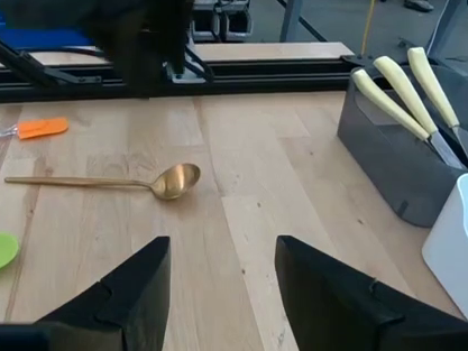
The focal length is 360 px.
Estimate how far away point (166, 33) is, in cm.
28.9
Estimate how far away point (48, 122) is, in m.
0.458
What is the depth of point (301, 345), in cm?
8.9
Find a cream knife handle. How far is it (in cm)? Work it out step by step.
Location: (366, 84)
Edge pixels: (354, 72), (421, 139)
Apparent span = √((421 - 354)² + (139 - 72)²) = 95 px
Real span ≈ 10.7 cm
Distance from the camera = focal length · real span / apparent span = 360 · 10.7 / 95 = 40.5 cm
